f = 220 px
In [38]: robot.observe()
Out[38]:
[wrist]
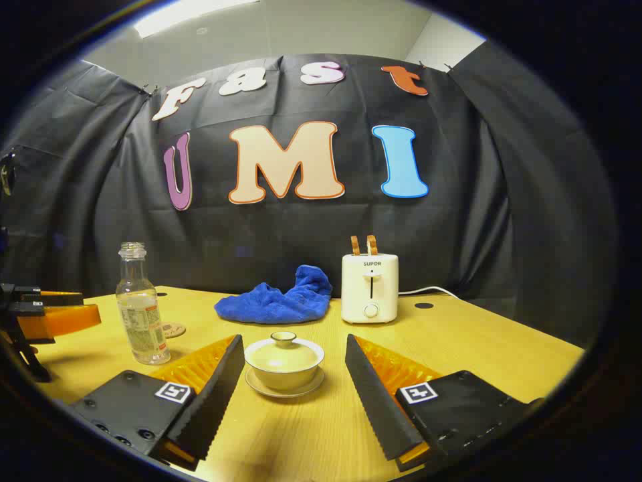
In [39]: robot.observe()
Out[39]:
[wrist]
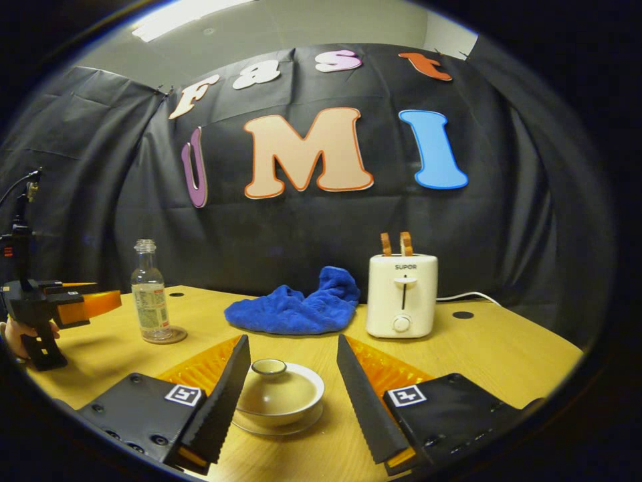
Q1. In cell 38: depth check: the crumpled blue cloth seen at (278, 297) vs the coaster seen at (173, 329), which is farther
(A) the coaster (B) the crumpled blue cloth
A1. (B)

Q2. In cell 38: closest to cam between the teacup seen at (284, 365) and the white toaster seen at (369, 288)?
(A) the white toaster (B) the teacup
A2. (B)

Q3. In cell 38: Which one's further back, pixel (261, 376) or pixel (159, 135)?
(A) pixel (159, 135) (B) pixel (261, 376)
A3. (A)

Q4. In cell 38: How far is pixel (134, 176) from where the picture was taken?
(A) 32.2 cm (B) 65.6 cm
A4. (B)

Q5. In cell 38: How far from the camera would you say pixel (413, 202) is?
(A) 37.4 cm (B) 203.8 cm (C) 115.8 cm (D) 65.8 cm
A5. (D)

